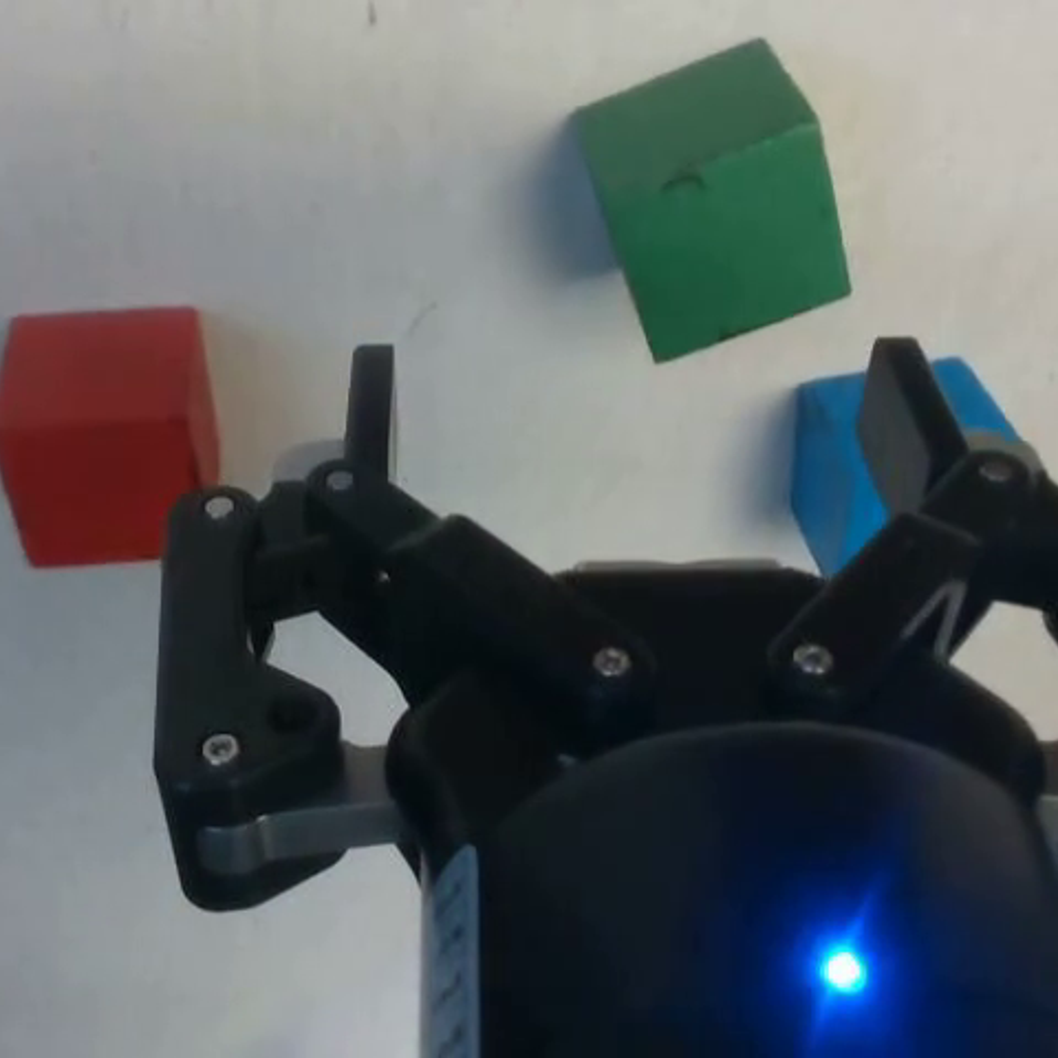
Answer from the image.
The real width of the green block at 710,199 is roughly fifty-one millimetres.
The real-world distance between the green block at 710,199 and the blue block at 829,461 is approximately one hundred ten millimetres.
